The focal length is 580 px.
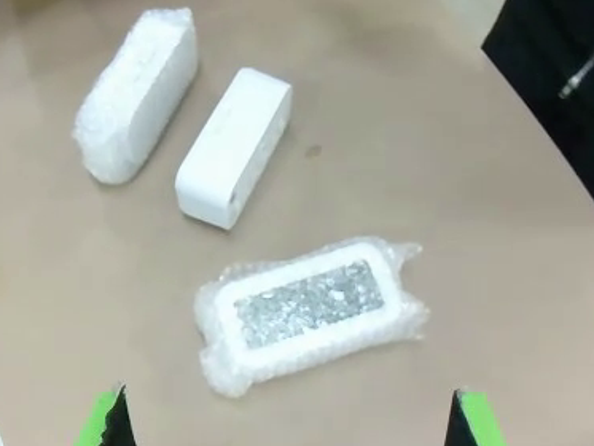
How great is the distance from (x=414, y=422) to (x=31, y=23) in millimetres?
589

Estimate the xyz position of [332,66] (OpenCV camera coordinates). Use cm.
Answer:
(3.8, -16.4, 59.2)

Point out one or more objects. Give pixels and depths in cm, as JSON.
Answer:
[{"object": "bubble-wrapped clock", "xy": [309, 306], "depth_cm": 42.5}, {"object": "brown counter", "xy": [465, 163], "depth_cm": 55.1}, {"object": "bare white clock", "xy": [234, 148], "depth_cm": 45.8}]

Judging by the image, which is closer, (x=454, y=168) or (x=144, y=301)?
(x=144, y=301)

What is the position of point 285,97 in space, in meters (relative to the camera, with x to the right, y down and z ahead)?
(-0.009, -0.108, 0.493)

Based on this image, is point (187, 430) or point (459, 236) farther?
point (459, 236)

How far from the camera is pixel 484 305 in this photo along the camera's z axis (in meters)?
0.49

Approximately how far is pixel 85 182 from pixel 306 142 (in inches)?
8.39

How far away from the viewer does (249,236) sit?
0.50 metres

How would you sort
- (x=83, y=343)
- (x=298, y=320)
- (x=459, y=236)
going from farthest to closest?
(x=459, y=236) > (x=83, y=343) > (x=298, y=320)

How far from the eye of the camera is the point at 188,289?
1.574ft

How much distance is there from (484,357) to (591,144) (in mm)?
372

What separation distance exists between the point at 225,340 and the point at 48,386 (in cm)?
16.2

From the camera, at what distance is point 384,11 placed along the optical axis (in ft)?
2.08

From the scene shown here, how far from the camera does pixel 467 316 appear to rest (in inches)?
19.07

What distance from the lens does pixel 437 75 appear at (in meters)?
0.60

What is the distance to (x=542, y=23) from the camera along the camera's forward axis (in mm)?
649

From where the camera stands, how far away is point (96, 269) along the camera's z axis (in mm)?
481
